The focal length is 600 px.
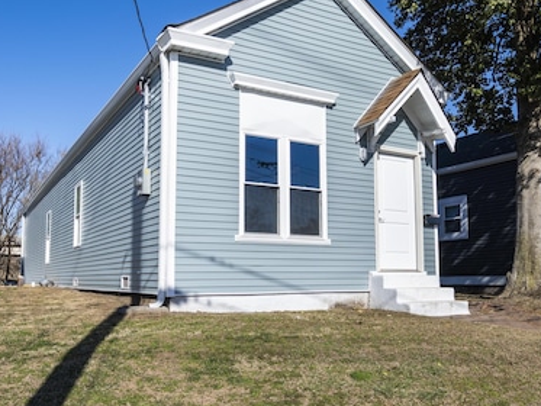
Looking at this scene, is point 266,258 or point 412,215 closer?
point 266,258

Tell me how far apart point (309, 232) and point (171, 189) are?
245cm

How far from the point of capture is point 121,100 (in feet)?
35.4

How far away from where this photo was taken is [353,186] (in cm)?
1009

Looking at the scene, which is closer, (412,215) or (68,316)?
(68,316)

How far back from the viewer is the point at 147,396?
15.4 ft

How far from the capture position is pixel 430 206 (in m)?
11.1

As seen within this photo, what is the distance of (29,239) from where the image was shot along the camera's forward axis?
24.0m

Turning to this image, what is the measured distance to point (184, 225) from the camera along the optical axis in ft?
27.5

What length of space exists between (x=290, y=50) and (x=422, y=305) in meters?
4.60

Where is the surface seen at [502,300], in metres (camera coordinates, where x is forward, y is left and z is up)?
(11.70, -4.54, -1.91)

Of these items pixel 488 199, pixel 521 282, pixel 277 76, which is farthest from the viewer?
pixel 488 199

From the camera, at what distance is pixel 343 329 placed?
23.9 feet

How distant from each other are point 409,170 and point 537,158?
138 inches

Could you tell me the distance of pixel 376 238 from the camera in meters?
10.3

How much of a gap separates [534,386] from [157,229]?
5.25 meters

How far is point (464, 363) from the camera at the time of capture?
19.3ft

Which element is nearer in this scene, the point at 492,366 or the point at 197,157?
the point at 492,366

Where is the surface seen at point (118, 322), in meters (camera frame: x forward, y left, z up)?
(7.16, 1.80, -1.41)

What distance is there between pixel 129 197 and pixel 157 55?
261 centimetres

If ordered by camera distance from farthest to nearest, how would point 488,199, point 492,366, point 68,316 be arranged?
1. point 488,199
2. point 68,316
3. point 492,366

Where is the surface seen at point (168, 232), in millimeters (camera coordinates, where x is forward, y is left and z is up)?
(8290, 1393, -405)

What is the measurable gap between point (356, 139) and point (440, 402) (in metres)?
6.02
